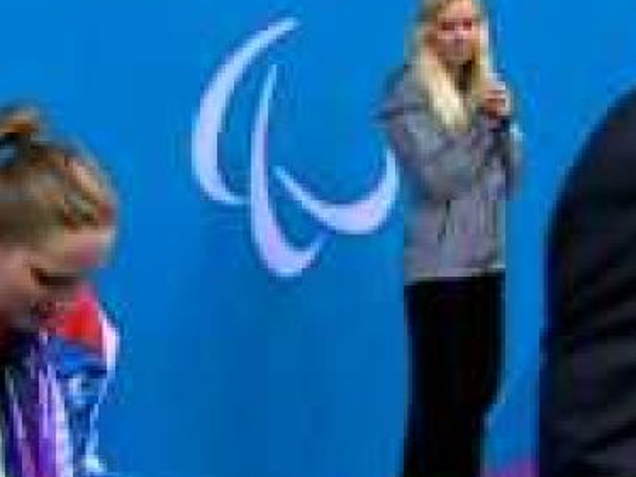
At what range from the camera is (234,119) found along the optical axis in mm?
4493

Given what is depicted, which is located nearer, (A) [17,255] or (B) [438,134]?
(A) [17,255]

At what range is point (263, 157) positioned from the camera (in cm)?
460

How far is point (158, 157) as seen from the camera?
4.30 meters

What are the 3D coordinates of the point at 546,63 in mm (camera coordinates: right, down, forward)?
(616, -469, 5562)

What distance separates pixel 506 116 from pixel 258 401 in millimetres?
848

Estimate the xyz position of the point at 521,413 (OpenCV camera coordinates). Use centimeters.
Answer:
(56, 48, 571)

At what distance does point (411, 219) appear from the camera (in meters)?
4.58

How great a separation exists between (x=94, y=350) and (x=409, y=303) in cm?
215

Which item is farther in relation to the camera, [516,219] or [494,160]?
[516,219]

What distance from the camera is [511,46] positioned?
5.42 m

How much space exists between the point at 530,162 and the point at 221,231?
4.39ft

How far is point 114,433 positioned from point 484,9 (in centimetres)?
149

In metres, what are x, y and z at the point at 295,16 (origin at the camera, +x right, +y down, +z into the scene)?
(-0.05, -0.50, 4.65)

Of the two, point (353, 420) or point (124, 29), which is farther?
point (353, 420)

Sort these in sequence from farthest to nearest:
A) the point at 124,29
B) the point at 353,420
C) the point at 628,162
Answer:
the point at 353,420 > the point at 124,29 > the point at 628,162

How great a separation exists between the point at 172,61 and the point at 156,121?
0.13 metres

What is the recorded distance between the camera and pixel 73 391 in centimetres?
247

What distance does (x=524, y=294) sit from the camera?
5.58 metres

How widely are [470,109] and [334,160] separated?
406mm

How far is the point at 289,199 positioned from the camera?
4699 millimetres

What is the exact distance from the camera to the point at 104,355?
2.54 metres

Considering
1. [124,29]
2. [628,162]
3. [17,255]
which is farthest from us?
[124,29]
